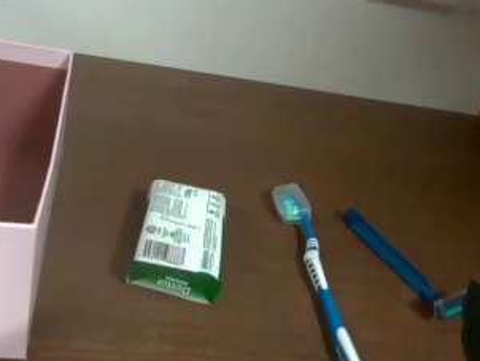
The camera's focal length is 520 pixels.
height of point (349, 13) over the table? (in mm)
Measured up from the table, point (349, 13) is at 107 millimetres.
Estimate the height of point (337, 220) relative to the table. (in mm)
Relative to the table, the height of point (337, 220) is 0 millimetres.
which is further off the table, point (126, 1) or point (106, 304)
Of point (126, 1) and point (106, 304), point (126, 1) is higher.
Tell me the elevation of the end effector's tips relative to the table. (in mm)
The fingertips are 173 millimetres off the table.
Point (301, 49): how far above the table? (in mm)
Measured up from the table, point (301, 49) is at 51 millimetres.
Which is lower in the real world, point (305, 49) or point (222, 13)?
The one that's lower is point (305, 49).
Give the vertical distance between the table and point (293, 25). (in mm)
Relative to the table, the height of point (293, 25) is 79 millimetres.
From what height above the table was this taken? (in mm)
The camera is 248 millimetres above the table.
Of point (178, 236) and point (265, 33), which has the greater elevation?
The one that's higher is point (265, 33).
